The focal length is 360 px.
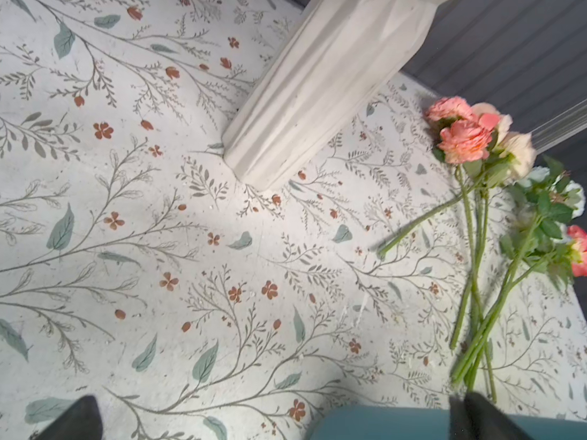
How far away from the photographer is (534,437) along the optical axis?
18.4 cm

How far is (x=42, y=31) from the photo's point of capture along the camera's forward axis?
0.306m

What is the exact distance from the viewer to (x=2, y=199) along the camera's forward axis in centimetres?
24.3

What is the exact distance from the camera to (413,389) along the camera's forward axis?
0.387 metres

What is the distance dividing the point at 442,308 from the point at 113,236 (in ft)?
1.272

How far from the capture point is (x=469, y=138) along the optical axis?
570 mm

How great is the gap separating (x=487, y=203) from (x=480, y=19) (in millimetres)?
300

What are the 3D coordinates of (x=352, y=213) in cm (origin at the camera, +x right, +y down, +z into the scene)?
(7.0, -0.8, 44.1)

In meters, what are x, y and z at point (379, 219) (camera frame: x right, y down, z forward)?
(0.109, -0.002, 0.465)

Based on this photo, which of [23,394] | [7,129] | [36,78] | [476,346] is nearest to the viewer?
[23,394]

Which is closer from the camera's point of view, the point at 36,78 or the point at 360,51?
the point at 360,51

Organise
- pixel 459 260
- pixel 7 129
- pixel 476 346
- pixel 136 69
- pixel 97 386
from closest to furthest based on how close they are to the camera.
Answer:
pixel 97 386
pixel 7 129
pixel 136 69
pixel 476 346
pixel 459 260

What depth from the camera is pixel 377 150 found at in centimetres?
52.4

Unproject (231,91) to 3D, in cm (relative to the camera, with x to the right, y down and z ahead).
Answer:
(-7.1, -13.9, 40.7)

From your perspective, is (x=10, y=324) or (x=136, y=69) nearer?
(x=10, y=324)

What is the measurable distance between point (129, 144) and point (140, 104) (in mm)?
45

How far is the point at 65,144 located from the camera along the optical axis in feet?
0.922

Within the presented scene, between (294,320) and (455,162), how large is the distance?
405 millimetres

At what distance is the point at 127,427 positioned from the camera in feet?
0.774

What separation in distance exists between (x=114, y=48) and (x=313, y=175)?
0.797 ft

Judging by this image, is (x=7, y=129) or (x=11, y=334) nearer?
(x=11, y=334)

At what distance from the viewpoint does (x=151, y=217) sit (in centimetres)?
29.8

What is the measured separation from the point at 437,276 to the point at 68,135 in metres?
0.443
